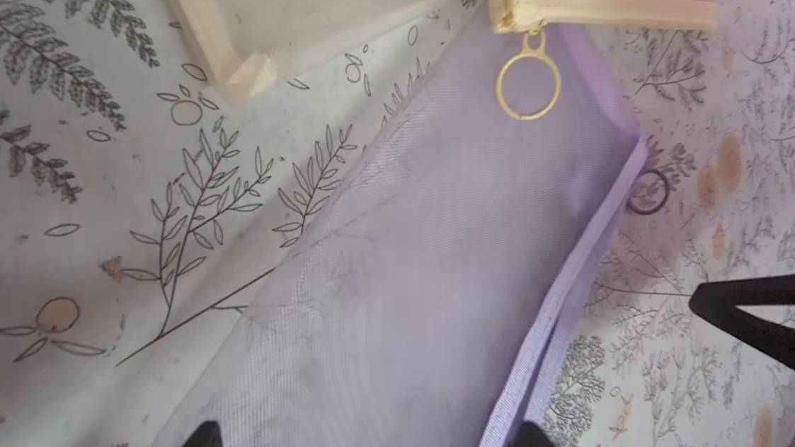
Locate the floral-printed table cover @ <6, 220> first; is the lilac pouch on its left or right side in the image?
Right.
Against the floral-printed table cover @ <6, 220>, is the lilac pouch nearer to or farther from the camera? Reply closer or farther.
Farther.
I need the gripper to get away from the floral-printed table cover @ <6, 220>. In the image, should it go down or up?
Down.
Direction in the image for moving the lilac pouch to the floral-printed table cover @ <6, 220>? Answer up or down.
Up.
